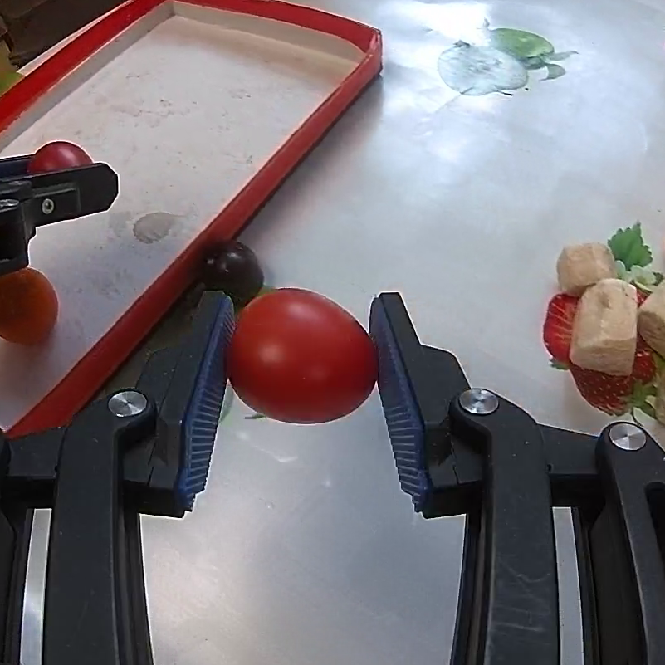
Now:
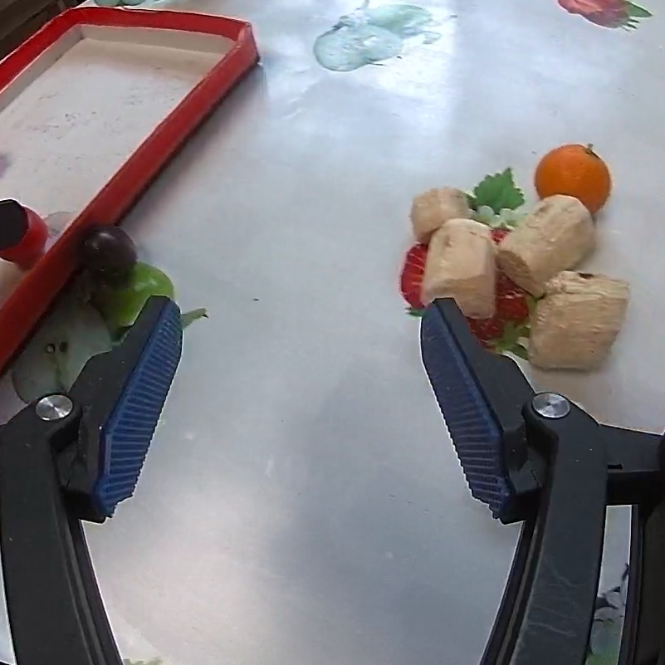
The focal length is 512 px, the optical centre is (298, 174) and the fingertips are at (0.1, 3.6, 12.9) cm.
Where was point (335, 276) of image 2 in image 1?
[476, 319]
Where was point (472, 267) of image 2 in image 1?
[627, 329]
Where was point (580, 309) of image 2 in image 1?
out of view
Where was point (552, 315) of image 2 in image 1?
out of view
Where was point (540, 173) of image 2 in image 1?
out of view
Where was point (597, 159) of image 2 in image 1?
out of view
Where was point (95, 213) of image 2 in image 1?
[219, 228]
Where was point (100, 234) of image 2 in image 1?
[229, 254]
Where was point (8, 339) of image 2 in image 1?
[111, 358]
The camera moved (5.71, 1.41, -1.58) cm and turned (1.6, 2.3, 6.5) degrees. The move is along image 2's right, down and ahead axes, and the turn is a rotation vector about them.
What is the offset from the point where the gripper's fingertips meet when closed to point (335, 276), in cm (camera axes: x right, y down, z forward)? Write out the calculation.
In image 1: (476, 319)
Lens distortion: too large to triangulate
Depth ≈ 21.1 cm
Right of the camera = (x − centre x) × depth ÷ focal length = (335 − 298) × 21.1 ÷ 512 = 1.5 cm
Down from the camera = (y − centre y) × depth ÷ focal length = (276 − 174) × 21.1 ÷ 512 = 4.2 cm
From the fingertips = (right, down, depth) − fingertips = (1.5, 4.2, 21.1) − (0.1, 3.6, 12.9) = (1.4, 0.6, 8.2) cm
Between the fingers? no
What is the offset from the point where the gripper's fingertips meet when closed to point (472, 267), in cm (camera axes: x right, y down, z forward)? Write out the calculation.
In image 1: (627, 329)
Lens distortion: too large to triangulate
Depth ≈ 17.1 cm
Right of the camera ≈ 6.1 cm
Down from the camera ≈ 3.3 cm
From the fingertips = (right, down, depth) − fingertips = (6.1, 3.3, 17.1) − (0.1, 3.6, 12.9) = (6.0, -0.3, 4.2) cm
Between the fingers? no
